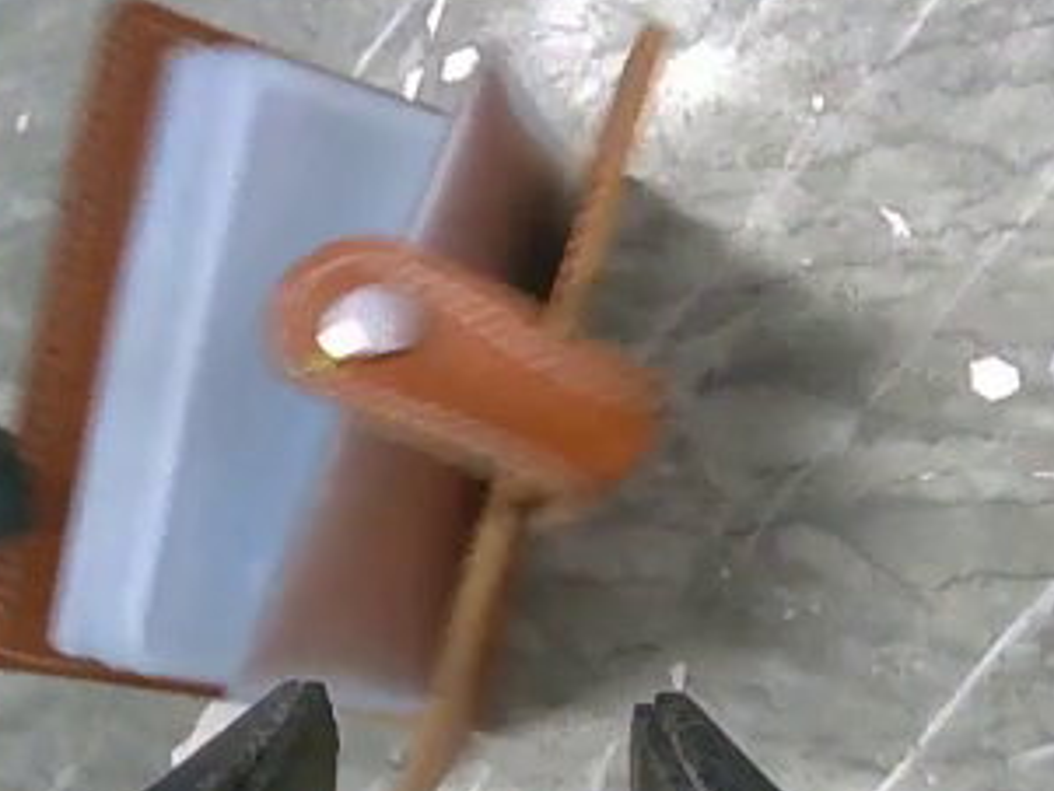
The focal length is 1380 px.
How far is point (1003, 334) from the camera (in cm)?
21.1
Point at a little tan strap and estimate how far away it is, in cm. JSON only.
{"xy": [551, 414], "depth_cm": 16.7}
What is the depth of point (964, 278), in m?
0.21
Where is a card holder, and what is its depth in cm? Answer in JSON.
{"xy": [264, 509], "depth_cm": 18.9}
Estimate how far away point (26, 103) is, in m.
0.29
